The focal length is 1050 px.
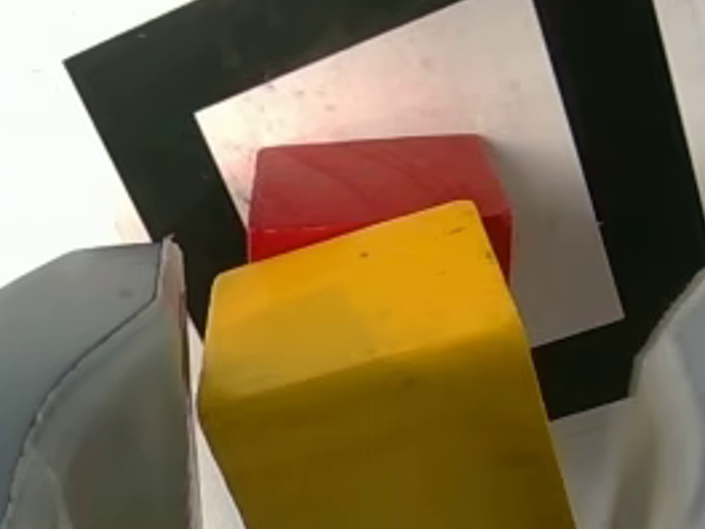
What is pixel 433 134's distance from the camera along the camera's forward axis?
19.8 centimetres

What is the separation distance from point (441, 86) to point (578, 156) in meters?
0.029

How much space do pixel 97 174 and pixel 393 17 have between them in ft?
0.201

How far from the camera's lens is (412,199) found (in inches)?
6.68

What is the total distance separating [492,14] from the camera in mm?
190

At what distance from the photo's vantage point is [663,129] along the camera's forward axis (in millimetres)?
200

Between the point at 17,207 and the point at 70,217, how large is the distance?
1.1 centimetres

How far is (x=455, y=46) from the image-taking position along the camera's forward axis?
0.628 ft

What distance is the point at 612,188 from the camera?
0.671 feet

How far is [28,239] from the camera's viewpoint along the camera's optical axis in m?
0.201

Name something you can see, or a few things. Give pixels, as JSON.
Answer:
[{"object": "yellow cube", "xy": [391, 428]}]

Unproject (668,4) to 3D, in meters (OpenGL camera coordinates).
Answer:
(0.052, 0.043, -0.191)

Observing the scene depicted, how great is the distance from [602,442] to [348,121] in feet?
0.291

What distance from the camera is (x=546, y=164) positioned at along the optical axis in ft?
0.661

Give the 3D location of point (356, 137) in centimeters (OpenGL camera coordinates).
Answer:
(0.0, 2.3, -19.7)
